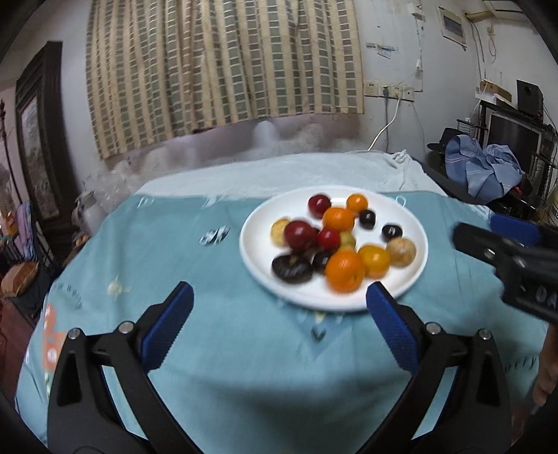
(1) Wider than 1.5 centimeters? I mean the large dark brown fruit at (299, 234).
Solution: Yes
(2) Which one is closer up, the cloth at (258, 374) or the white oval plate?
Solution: The cloth
